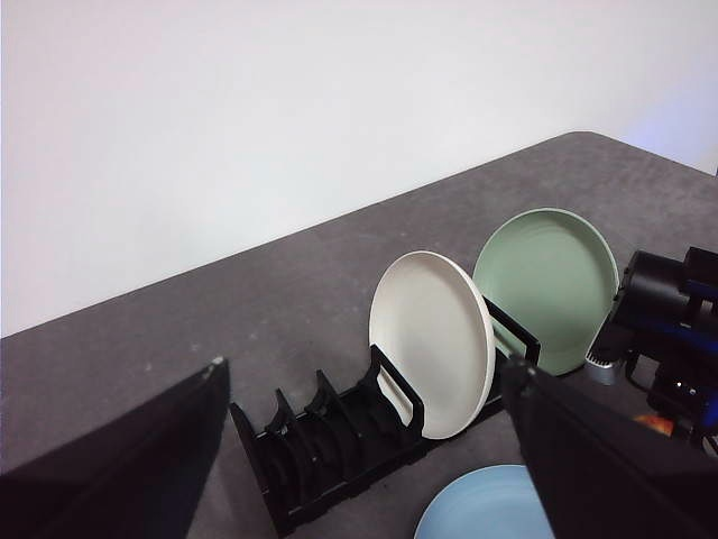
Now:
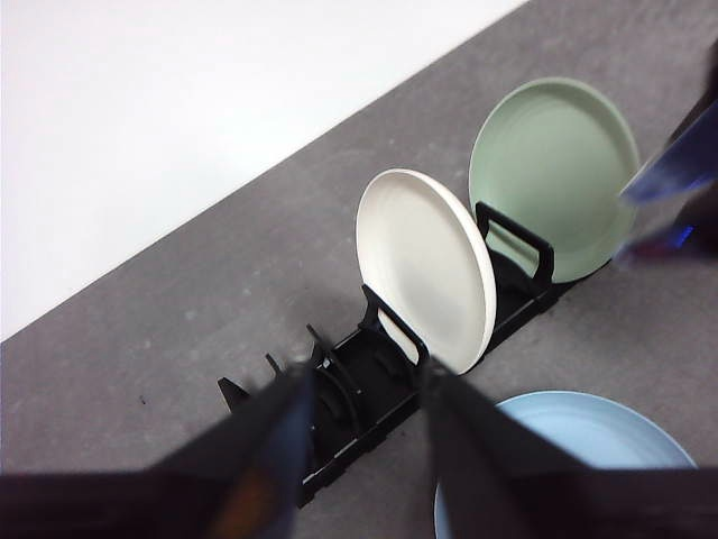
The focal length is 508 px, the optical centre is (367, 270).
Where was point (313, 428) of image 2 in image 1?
[304, 467]
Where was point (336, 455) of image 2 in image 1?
[323, 493]
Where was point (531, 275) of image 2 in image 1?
hidden
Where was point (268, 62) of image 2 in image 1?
[314, 146]
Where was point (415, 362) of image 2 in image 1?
[406, 423]
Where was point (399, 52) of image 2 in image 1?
[421, 163]
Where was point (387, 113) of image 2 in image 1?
[402, 210]
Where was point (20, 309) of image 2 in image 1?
[27, 312]
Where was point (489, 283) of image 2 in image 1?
[491, 359]
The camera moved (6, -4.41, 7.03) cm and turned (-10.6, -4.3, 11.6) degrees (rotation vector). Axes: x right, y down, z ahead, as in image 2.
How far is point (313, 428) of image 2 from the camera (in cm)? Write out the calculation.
Same point in image 1: (304, 467)
Lens distortion: small
Corrected for the turn = (304, 467) rotated by (10.6, 4.3, -11.6) degrees = (374, 369)
Shift in x = 374 - 313 = 61 px
Pixels from centre = 374 - 367 = 7 px
Depth = (focal length * move right - pixels from centre * move ahead) / shift = (508 * 6 - 7 * 7.03) / 61 = (3048 - 49.21) / 61 = 2998.79 / 61 = 49.2 cm
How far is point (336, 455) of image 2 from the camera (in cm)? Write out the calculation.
Same point in image 1: (323, 493)
Lens distortion: small
Corrected for the turn = (323, 493) rotated by (10.6, 4.3, -11.6) degrees = (396, 389)
Shift in y = 389 - 455 = -66 px
Pixels from centre = 389 - 270 = 119 px
Depth = (focal length * move down - pixels from centre * move ahead) / shift = (508 * (-4.41) - 119 * 7.03) / (-66) = (-2240.28 - 836.57) / (-66) = -3076.85 / (-66) = 46.6 cm
